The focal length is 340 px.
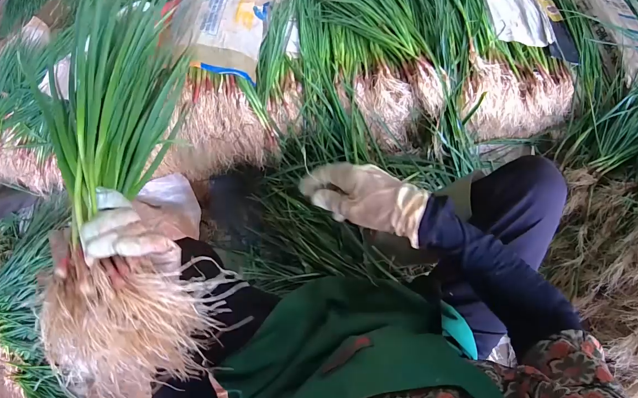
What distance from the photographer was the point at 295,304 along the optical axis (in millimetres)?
474

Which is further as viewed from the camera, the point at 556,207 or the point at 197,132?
the point at 197,132

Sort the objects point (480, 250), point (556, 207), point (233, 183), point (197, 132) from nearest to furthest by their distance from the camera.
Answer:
point (480, 250)
point (556, 207)
point (197, 132)
point (233, 183)

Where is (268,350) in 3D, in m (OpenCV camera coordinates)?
(-0.065, 0.213, 0.438)

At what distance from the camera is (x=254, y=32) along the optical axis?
2.525 ft

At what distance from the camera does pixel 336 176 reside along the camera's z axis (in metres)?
0.38

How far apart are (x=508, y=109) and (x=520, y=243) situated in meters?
0.45

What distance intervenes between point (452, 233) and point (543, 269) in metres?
0.55

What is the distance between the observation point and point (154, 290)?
256mm

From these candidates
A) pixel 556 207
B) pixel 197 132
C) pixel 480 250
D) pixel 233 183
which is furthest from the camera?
pixel 233 183

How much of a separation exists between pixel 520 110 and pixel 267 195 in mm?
680

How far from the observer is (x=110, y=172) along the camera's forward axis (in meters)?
0.30

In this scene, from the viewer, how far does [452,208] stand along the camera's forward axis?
0.33m

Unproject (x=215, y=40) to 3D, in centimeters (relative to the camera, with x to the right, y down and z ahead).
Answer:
(-23.5, -37.4, 71.0)

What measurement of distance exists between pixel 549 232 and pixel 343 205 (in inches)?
12.40

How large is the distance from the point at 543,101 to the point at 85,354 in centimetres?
98.9

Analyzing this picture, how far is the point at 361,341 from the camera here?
0.32 meters

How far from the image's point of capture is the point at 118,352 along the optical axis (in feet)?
0.73

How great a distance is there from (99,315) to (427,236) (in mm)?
309

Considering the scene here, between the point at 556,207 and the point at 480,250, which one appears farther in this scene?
the point at 556,207

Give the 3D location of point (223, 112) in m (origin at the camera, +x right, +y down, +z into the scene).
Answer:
(-0.209, -0.192, 0.717)

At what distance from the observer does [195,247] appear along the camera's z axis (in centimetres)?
51.7
